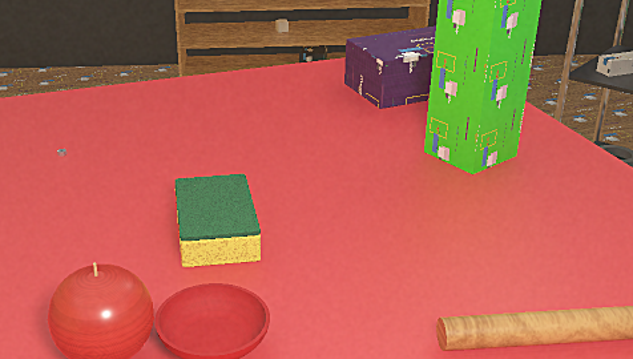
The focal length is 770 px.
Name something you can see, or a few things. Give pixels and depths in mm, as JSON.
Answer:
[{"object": "sponge", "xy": [217, 221], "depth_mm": 685}, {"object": "box", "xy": [482, 67], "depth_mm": 797}, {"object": "bowl", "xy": [212, 323], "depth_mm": 606}]

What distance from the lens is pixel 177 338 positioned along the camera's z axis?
58.6cm

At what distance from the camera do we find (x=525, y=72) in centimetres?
84.0

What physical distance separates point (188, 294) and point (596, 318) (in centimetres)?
30.9

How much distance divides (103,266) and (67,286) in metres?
0.031

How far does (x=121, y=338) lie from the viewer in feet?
1.739

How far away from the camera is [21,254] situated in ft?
2.258

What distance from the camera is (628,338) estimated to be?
0.605 m

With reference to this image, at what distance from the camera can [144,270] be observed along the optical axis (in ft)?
2.208

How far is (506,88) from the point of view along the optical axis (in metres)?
0.828

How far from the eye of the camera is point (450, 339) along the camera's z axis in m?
0.580

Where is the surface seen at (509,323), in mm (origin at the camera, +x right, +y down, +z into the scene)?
(141, 107, 589)

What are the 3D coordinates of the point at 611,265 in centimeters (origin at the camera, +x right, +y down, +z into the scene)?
(25.5, 7.5, 70.6)
